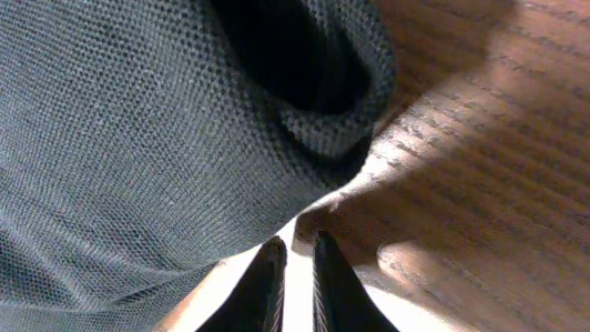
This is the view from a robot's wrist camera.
I want to touch the black fabric @ (172, 59). How should I move, in my own frame?
Answer: 0.026 meters left; 0.054 meters up; 0.000 meters back
